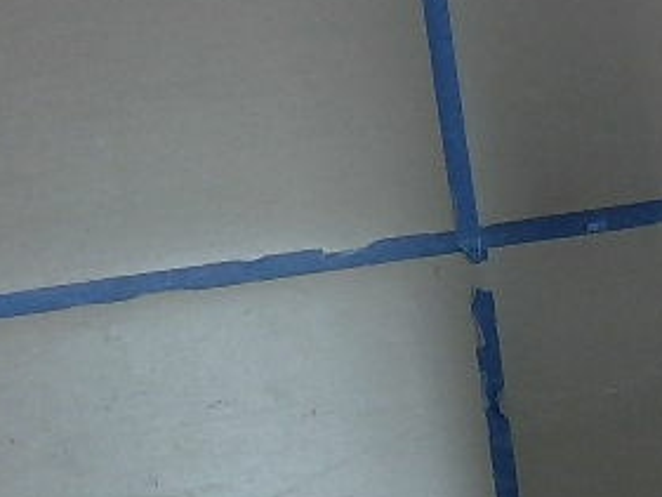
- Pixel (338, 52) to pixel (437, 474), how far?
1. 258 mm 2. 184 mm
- 2
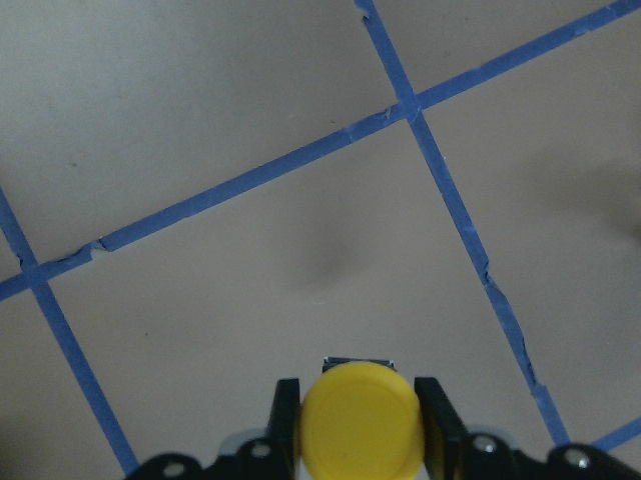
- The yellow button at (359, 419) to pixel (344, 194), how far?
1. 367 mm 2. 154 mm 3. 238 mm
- 2
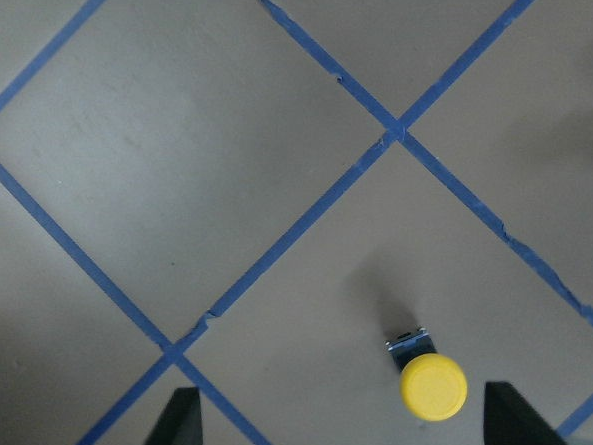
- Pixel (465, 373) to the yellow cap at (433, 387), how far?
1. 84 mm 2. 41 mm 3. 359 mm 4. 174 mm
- 1
